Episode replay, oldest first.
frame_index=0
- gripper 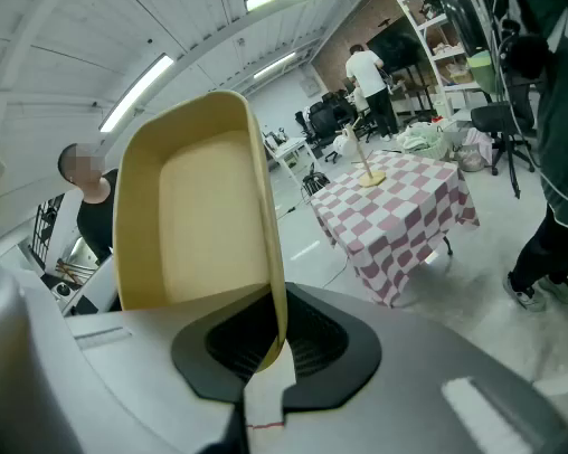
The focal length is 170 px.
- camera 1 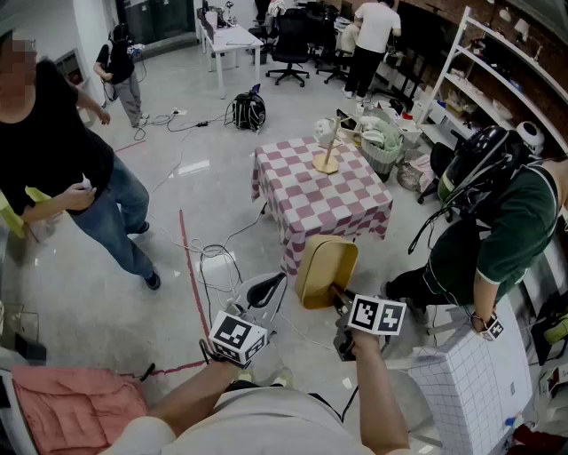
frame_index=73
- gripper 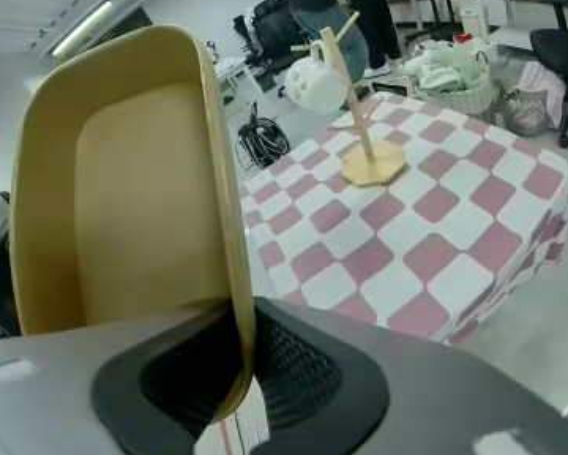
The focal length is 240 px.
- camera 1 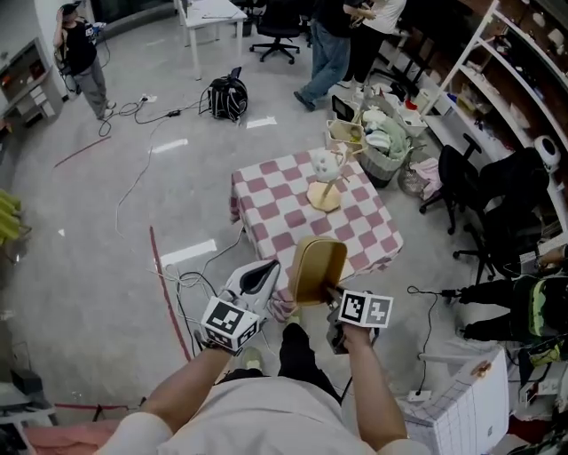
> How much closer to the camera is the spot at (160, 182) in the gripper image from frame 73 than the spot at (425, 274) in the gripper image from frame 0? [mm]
843 mm
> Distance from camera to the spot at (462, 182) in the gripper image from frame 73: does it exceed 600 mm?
nope
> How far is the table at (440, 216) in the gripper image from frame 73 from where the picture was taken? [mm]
424 mm
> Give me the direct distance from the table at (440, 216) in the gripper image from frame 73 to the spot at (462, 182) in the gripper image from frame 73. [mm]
96 mm
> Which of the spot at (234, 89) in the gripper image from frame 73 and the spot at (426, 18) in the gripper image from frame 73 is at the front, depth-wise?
the spot at (426, 18) in the gripper image from frame 73
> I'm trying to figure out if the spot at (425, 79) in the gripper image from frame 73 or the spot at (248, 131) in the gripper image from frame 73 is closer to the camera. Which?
the spot at (425, 79) in the gripper image from frame 73
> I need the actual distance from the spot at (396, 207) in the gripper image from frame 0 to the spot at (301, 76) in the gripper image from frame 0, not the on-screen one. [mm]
6198 mm
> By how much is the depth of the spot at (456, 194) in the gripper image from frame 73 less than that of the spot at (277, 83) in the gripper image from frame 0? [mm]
3985 mm
